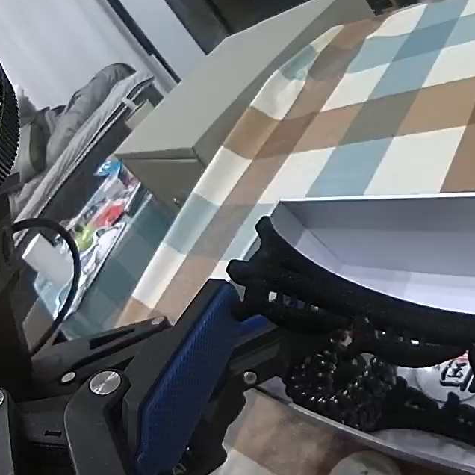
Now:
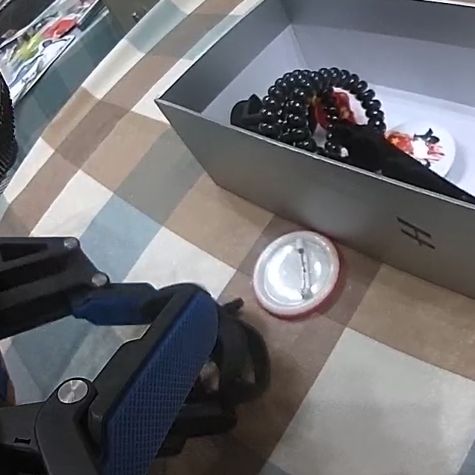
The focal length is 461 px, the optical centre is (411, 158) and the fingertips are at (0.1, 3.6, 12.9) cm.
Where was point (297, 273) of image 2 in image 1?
out of view
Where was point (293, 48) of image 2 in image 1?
[317, 249]
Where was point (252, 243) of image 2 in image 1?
[318, 465]
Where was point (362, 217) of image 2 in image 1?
[413, 457]
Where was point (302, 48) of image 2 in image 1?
[326, 247]
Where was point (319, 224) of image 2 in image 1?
[377, 448]
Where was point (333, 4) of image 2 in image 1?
[343, 208]
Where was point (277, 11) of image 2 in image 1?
[290, 219]
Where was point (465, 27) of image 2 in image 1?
out of view
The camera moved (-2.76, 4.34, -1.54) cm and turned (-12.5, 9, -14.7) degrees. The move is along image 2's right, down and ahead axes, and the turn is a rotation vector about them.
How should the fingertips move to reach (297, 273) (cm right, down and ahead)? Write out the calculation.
Match in image 1: out of view, so can't triangulate
Depth by eye ≈ 19.0 cm
Right of the camera ≈ -4.9 cm
Down from the camera ≈ 4.9 cm
Offset = (right, down, depth) - fingertips = (-4.9, 4.9, 19.0) - (0.1, 3.6, 12.9) = (-5.0, 1.3, 6.1) cm
Would closing now pinch that exact spot? no
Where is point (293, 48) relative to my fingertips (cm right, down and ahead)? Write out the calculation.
Match in image 1: (317, 249)
Lens distortion: too large to triangulate
Depth by eye ≈ 26.4 cm
Right of the camera ≈ -7.0 cm
Down from the camera ≈ -6.5 cm
Offset = (right, down, depth) - fingertips = (-7.0, -6.5, 26.4) - (0.1, 3.6, 12.9) = (-7.1, -10.1, 13.5) cm
Would closing now pinch that exact spot? no
